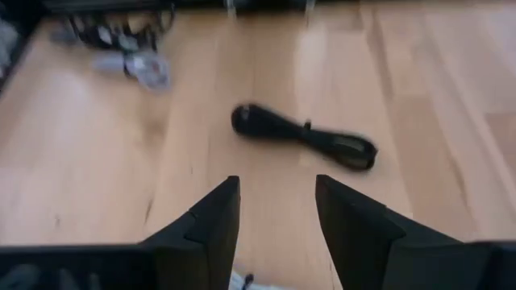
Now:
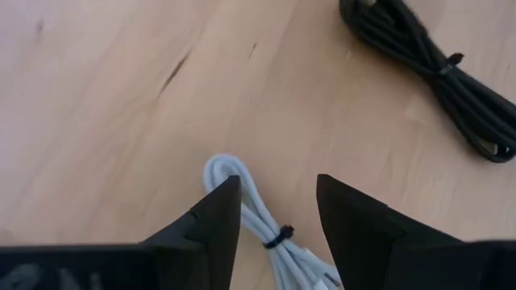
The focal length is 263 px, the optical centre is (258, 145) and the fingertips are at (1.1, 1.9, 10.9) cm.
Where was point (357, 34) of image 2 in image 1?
[248, 135]
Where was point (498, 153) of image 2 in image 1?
[368, 164]
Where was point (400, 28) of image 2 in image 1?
[269, 122]
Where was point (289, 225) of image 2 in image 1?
[250, 274]
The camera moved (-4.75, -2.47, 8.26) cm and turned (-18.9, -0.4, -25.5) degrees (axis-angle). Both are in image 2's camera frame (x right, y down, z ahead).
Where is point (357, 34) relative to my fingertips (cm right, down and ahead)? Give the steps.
In image 1: (248, 135)
Lens distortion: small
With the camera's turn undone = (248, 135) rotated by (18.9, 0.4, 25.5) degrees = (275, 43)
Parallax in x = 275 - 357 = -82 px
Pixels from centre = 275 - 258 = 17 px
Depth = (focal length * move right - pixels from centre * move ahead) / parallax = (263 * (-4.75) - 17 * 8.26) / (-82) = (-1249.25 - 140.42) / (-82) = -1389.67 / (-82) = 16.9 cm
Right of the camera: about 6.5 cm
Down from the camera: about -7.3 cm
From the fingertips = (right, down, depth) - fingertips = (6.5, -7.3, 16.9) - (1.1, 1.9, 10.9) = (5.4, -9.2, 6.0) cm
Between the fingers? no
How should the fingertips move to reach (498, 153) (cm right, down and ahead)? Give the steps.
In image 1: (368, 164)
Lens distortion: small
With the camera's turn undone = (368, 164) rotated by (18.9, 0.4, 25.5) degrees = (370, 126)
Parallax in x = 370 - 498 = -128 px
Pixels from centre = 370 - 258 = 112 px
Depth = (focal length * move right - pixels from centre * move ahead) / parallax = (263 * (-4.75) - 112 * 8.26) / (-128) = (-1249.25 - 925.12) / (-128) = -2174.37 / (-128) = 17.0 cm
Right of the camera: about 15.8 cm
Down from the camera: about 0.5 cm
From the fingertips = (right, down, depth) - fingertips = (15.8, 0.5, 17.0) - (1.1, 1.9, 10.9) = (14.7, -1.4, 6.1) cm
Between the fingers? no
